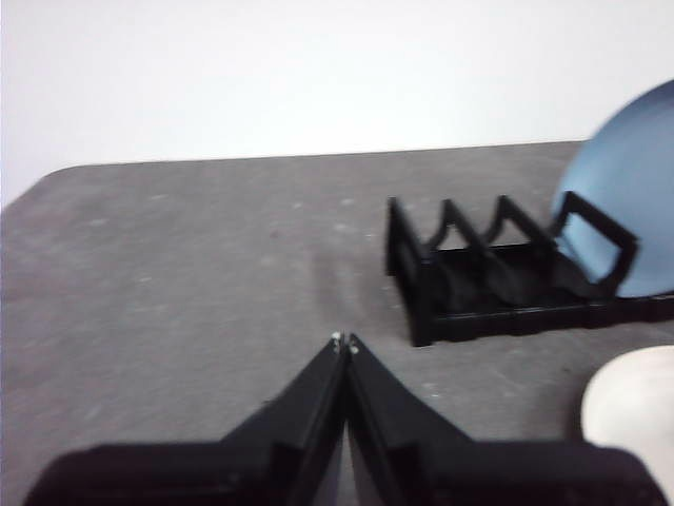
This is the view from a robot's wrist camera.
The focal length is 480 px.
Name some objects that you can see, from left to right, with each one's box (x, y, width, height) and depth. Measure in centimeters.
1. black dish rack: [385, 192, 289, 154], 40.7 cm
2. white plate: [581, 346, 93, 159], 31.0 cm

